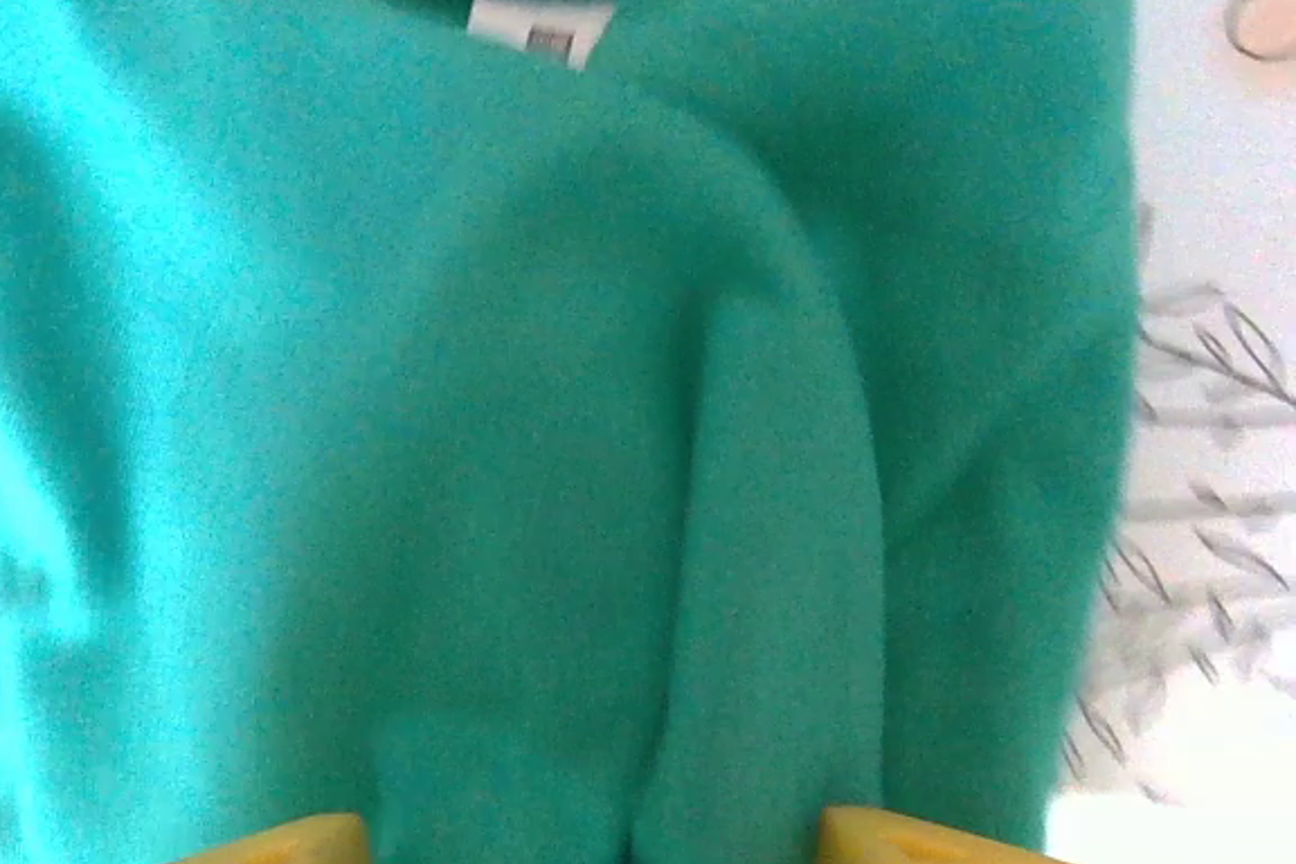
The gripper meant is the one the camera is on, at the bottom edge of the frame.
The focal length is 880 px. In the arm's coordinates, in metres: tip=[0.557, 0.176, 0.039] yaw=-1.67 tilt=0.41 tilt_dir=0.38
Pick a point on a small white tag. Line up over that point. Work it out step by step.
Small white tag: pixel (538, 21)
Spot straight below the gripper: (605, 824)
Offset right in the image ≈ -0.008 m
Offset up in the image ≈ 0.093 m
Image right, in the arm's axes = (cos(yaw), sin(yaw)) = (cos(-1.67), sin(-1.67)) = (-0.099, -0.995)
Image up, in the arm's axes = (-sin(yaw), cos(yaw)) = (0.995, -0.099)
Move = offset right · image right + offset up · image up = -0.008 · (-0.099, -0.995) + 0.093 · (0.995, -0.099) = (0.093, -0.001) m
New position = tip + move = (0.557, 0.176) + (0.093, -0.001) = (0.650, 0.175) m
Length of the move = √(0.093² + (-0.001)²) = 0.093 m
Lined up before moving (within 0.02 m)? 0.093 ≥ 0.02, so no
